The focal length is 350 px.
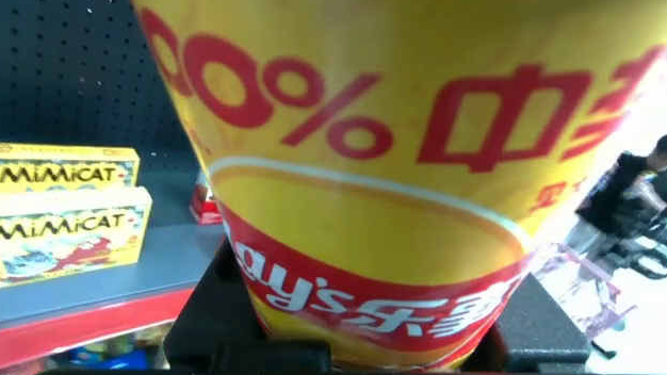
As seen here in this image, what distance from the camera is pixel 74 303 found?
1.284 feet

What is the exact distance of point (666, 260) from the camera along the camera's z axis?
1.840 metres

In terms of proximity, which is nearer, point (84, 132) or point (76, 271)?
point (76, 271)

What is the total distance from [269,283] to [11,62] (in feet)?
1.936

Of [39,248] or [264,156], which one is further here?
[39,248]

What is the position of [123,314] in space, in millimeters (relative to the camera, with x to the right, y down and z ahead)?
(-254, 154, 421)

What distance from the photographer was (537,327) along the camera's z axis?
7.6 centimetres

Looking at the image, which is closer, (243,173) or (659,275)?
(243,173)

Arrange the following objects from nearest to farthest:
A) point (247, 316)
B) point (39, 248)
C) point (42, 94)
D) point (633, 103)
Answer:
1. point (633, 103)
2. point (247, 316)
3. point (39, 248)
4. point (42, 94)

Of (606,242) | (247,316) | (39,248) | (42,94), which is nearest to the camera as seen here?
(247,316)

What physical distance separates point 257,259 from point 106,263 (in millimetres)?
471

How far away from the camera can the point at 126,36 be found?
50.7cm

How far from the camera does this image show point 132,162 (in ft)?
1.579

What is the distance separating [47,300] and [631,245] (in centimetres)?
240.3

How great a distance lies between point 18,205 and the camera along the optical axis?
338mm

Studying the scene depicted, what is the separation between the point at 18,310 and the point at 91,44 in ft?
1.157

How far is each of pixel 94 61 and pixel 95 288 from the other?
32.0cm

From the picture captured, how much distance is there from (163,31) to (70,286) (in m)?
0.482

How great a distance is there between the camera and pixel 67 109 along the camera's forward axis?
0.516 m

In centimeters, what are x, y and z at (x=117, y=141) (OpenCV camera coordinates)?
(-36.1, -7.7, 58.2)

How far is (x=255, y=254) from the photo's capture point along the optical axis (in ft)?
0.197

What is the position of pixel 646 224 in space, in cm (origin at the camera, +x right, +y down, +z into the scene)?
(163.5, 19.2, 185.1)

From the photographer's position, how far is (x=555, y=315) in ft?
0.261
